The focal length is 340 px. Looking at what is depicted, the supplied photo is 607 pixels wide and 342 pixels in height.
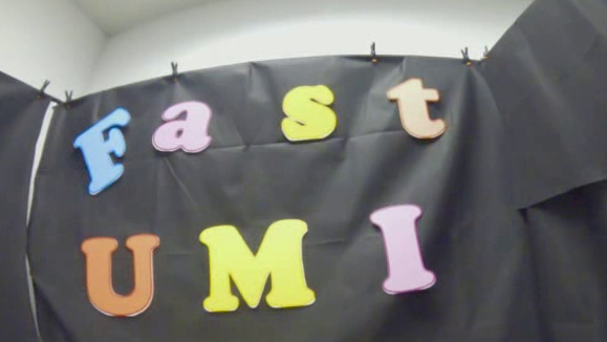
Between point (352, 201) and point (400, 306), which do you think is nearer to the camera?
point (400, 306)

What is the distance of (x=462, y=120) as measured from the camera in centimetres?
117.2

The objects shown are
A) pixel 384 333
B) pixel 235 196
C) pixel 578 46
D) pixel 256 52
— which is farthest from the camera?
pixel 256 52

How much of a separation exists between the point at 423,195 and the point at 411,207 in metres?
0.061

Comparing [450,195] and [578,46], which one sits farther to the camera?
[450,195]

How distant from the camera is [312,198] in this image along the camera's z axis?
1.132 m

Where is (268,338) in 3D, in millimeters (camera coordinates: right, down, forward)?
(-126, 575, 925)

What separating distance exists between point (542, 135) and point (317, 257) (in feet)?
2.775

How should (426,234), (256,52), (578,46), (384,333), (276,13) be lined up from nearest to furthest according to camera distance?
1. (578,46)
2. (384,333)
3. (426,234)
4. (256,52)
5. (276,13)

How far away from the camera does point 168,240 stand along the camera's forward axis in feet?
3.478

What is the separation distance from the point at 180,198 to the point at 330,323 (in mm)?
694

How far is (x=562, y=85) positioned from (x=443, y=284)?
31.79 inches

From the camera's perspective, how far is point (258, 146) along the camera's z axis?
1.238 metres

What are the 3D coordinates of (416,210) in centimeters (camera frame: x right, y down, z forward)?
(36.9, 14.0, 105.3)

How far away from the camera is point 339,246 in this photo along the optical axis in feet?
3.438

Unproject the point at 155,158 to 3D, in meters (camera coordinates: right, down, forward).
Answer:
(-0.554, -0.073, 1.186)

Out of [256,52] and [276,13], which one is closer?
[256,52]

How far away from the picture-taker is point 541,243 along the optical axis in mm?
822

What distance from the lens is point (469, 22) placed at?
199.6cm

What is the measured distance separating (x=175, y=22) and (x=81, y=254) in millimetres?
1900

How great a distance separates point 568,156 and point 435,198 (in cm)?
46.6

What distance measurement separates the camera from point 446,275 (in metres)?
0.954

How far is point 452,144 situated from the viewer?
3.695ft
